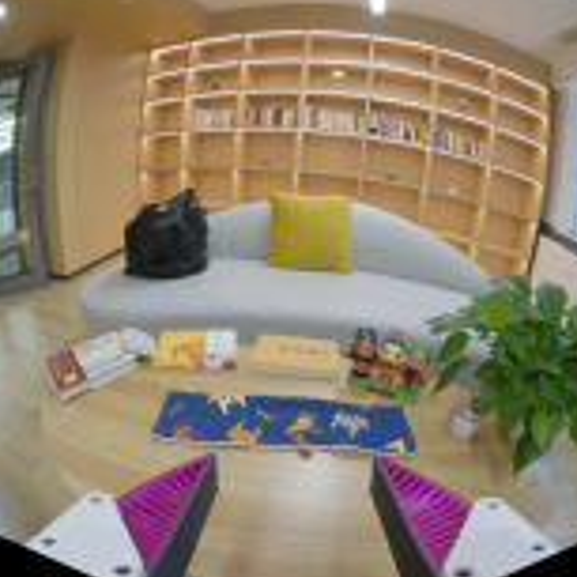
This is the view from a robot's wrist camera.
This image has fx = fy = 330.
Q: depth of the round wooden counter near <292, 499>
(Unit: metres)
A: 0.43
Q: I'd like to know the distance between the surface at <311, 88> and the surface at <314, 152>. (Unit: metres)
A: 0.63
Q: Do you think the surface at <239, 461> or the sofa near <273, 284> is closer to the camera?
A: surface at <239, 461>
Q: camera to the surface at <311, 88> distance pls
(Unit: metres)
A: 2.56
